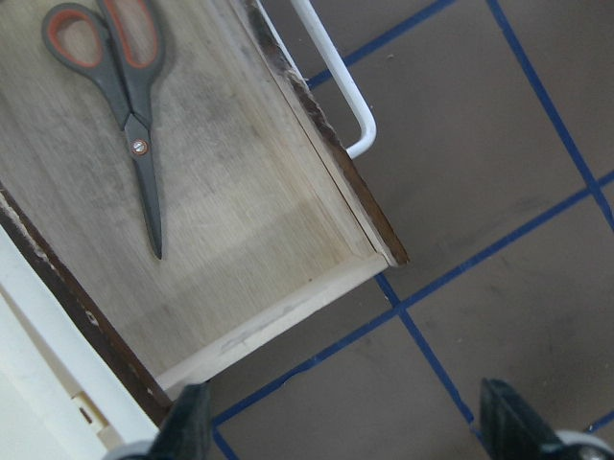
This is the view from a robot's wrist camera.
Q: Lateral shift needed to align the end effector with the scissors located at <125, 77>?
A. right: 142 mm
B. left: 142 mm
A: B.
Q: Estimate the distance from the camera to the scissors located at <125, 77>.
A. 2098 mm
B. 587 mm
C. 311 mm
D. 1110 mm
A: C.
Q: in the cam frame, jaws up or down toward the scissors located at <125, 77>
A. down
B. up
A: B.
